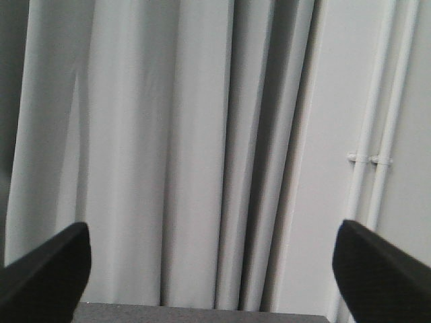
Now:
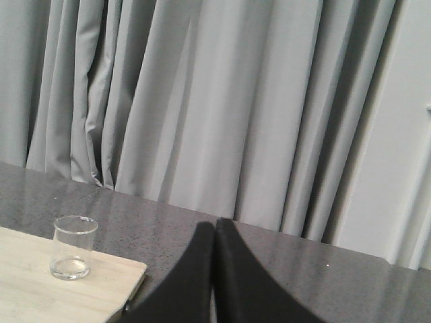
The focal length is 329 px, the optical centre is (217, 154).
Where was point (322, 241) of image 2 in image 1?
[262, 303]
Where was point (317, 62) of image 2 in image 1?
[233, 118]
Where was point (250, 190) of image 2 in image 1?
[176, 265]
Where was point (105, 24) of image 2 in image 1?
out of view
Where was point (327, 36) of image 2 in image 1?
[240, 89]
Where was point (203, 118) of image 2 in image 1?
[108, 191]
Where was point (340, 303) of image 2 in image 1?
out of view
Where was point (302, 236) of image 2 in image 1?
[240, 303]
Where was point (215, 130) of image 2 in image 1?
[125, 207]
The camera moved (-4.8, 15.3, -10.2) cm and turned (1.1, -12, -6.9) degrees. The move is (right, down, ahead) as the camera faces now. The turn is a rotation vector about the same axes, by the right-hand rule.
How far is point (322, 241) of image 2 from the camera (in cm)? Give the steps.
In image 1: (262, 303)
Lens distortion: small
Without the rotation = (262, 303) rotated by (-1.1, 12, 6.9) degrees = (316, 327)
Disparity in y = 327 - 241 = 86 px
Pixels from centre = 327 - 154 = 173 px
Depth = (focal length * move down - pixels from centre * move ahead) / disparity = (329 * 15.3 - 173 * (-10.2)) / 86 = (5033.7 - (-1764.6)) / 86 = 6798.3 / 86 = 79.0 cm
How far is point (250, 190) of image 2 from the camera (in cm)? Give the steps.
In image 1: (176, 265)
Lens distortion: small
Without the rotation = (176, 265) rotated by (-1.1, 12, 6.9) degrees = (232, 270)
Disparity in y = 270 - 190 = 80 px
Pixels from centre = 270 - 154 = 116 px
Depth = (focal length * move down - pixels from centre * move ahead) / disparity = (329 * 15.3 - 116 * (-10.2)) / 80 = (5033.7 - (-1183.2)) / 80 = 6216.9 / 80 = 77.7 cm
